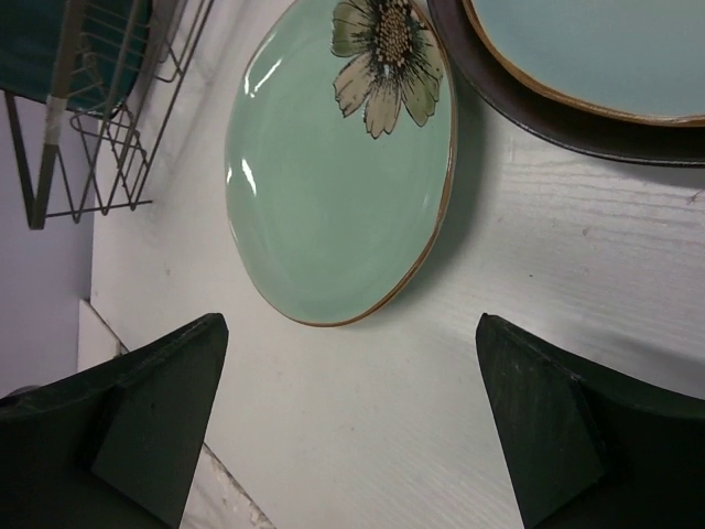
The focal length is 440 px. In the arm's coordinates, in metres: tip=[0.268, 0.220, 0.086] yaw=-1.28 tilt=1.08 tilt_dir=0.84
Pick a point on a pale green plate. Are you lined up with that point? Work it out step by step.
Pale green plate: at (336, 176)
Spot straight below the gripper: (472, 305)
Offset right in the image: about -0.091 m
Offset up in the image: about 0.073 m
Image right, in the arm's axes = (cos(yaw), sin(yaw)) = (cos(-1.28), sin(-1.28)) = (0.287, -0.958)
Image up, in the arm's axes = (-sin(yaw), cos(yaw)) = (0.958, 0.287)
Move = offset right * image right + offset up * image up = -0.091 * (0.287, -0.958) + 0.073 * (0.958, 0.287) = (0.044, 0.108) m
New position = tip + move = (0.268, 0.220) + (0.044, 0.108) = (0.312, 0.328) m
Distance to move = sqrt(0.044^2 + 0.108^2) = 0.117 m
Lined up (within 0.02 m)? 0.117 >= 0.02, so no
